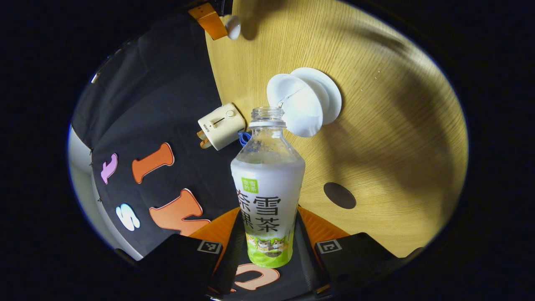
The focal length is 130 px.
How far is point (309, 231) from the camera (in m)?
0.091
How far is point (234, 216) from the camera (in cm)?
12.1
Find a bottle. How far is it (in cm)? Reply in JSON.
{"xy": [268, 163], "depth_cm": 9.0}
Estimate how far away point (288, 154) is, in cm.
10.0
